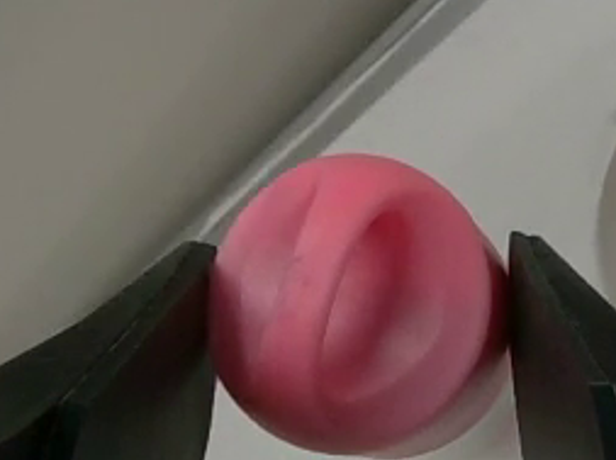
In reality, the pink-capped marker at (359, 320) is 0.042 m wide.
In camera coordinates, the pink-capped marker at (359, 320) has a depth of 0.131 m.
